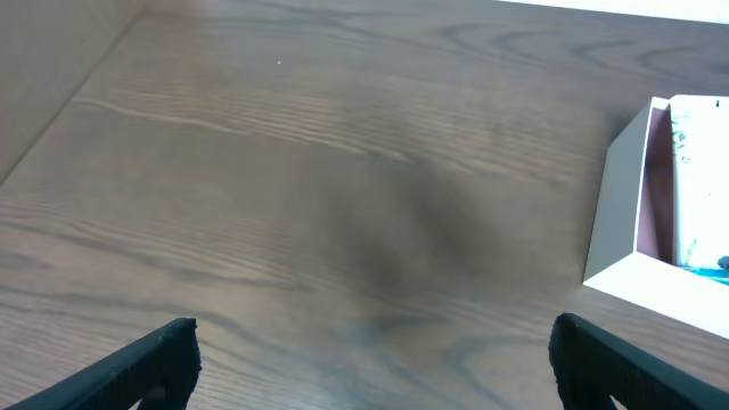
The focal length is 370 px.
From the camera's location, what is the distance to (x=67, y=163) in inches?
18.91

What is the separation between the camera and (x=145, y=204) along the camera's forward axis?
44.7 cm

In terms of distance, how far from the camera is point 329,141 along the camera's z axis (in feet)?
1.576

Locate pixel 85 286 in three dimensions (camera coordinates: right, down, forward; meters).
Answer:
(-0.309, 0.089, 0.402)

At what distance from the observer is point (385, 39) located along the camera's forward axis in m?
0.568

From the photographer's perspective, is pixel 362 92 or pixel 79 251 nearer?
pixel 79 251

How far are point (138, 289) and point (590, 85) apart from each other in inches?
24.66

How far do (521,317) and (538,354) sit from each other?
0.037 metres

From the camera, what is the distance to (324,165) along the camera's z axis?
1.519 ft

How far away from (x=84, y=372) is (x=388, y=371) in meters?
0.323

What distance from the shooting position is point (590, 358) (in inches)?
3.08

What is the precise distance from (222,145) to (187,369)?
436 millimetres

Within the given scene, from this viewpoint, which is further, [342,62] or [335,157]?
[342,62]

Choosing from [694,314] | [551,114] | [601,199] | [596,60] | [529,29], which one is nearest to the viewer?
[694,314]

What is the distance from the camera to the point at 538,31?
22.28 inches

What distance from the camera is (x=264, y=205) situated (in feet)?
1.444

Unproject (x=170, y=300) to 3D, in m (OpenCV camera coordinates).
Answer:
(-0.210, 0.101, 0.392)
